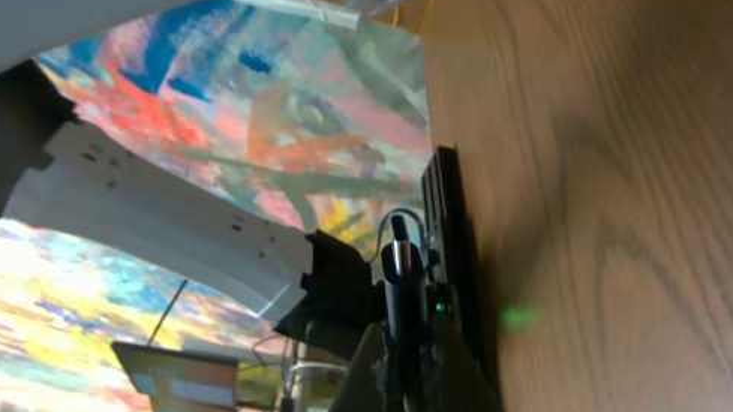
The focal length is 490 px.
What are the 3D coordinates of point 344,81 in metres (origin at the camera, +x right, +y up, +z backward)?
(-0.043, 0.246, -0.951)

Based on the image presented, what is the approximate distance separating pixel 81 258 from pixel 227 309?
0.486 meters

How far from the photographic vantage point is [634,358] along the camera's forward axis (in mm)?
247

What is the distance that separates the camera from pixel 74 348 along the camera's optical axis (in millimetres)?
2037

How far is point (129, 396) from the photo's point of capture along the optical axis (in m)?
2.463

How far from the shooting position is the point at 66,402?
8.357ft

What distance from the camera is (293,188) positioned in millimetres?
1212

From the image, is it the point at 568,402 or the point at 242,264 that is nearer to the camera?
the point at 568,402

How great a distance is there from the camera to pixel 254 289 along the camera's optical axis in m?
0.379

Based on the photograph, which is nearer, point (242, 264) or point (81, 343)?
point (242, 264)

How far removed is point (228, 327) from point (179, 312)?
187 mm

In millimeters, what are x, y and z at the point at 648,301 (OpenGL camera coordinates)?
(145, -49, -243)

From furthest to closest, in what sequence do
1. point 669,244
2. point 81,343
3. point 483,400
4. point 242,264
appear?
1. point 81,343
2. point 242,264
3. point 669,244
4. point 483,400

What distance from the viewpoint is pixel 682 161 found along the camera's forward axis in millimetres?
232

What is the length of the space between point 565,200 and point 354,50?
651 mm

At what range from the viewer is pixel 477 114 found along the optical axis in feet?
1.676

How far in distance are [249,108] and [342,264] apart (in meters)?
0.680

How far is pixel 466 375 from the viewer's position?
2.82 inches

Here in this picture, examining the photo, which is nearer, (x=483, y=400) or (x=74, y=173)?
(x=483, y=400)

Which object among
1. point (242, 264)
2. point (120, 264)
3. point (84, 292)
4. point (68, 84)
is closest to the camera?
point (242, 264)

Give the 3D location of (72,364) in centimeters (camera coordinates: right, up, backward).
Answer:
(-124.7, -67.4, -217.3)

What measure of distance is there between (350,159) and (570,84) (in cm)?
80.9

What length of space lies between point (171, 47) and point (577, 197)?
821 millimetres
